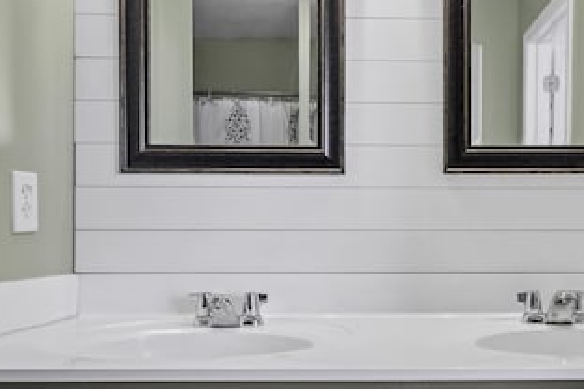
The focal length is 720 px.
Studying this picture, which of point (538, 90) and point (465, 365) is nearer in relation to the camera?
point (465, 365)

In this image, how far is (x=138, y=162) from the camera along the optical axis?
5.41ft

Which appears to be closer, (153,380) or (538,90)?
(153,380)

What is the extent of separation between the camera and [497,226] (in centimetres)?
157

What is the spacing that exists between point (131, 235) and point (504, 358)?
915 millimetres

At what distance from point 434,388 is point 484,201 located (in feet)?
2.14

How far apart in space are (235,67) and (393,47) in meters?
0.35

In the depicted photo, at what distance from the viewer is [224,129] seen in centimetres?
164

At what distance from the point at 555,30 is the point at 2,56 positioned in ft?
3.68

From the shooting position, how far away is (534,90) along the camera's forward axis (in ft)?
5.11

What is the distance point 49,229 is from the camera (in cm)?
157

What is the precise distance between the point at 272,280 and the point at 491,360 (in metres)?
0.66

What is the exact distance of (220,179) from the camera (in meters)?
1.63

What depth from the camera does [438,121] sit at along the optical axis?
5.24ft

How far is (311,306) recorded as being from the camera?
1597 mm

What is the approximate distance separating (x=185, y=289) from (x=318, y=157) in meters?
0.42

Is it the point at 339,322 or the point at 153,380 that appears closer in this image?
the point at 153,380

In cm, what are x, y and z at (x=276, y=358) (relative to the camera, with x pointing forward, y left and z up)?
(110, 2, -25)

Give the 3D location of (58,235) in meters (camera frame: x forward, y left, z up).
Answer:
(1.60, 0.49, -0.09)

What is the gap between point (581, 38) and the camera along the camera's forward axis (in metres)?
1.55

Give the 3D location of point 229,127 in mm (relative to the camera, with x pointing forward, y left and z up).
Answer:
(1638, 134, 147)
